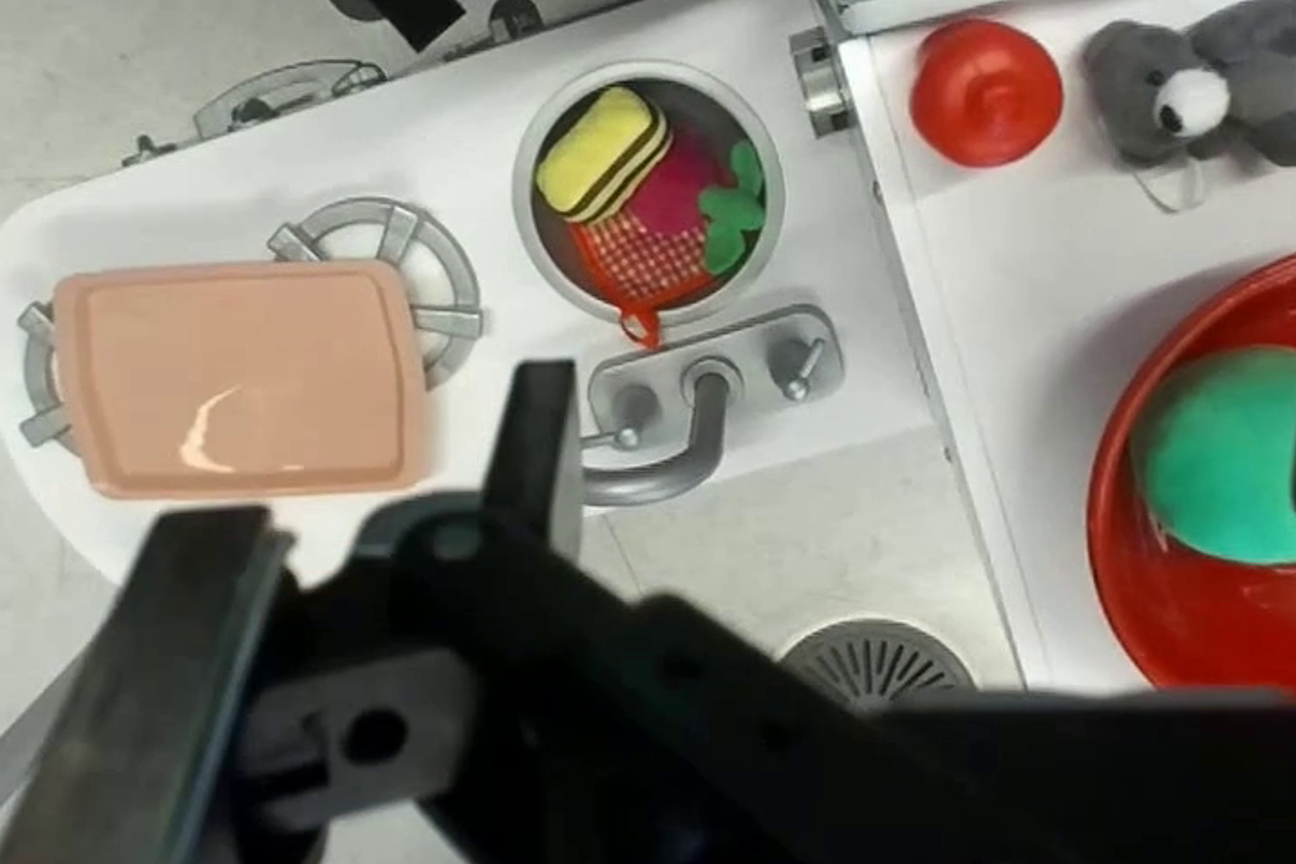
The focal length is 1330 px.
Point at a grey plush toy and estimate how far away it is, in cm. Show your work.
Location: (1202, 87)
Endpoints: (1217, 13), (1217, 154)
Span in pixels = 154 - 13 = 141 px
Actual span ~ 4.0 cm
Depth = focal length * actual span / span in pixels = 1330 * 4.0 / 141 = 37.7 cm
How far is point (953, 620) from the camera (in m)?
1.323
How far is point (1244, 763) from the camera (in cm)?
9.2
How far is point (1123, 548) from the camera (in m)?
0.378
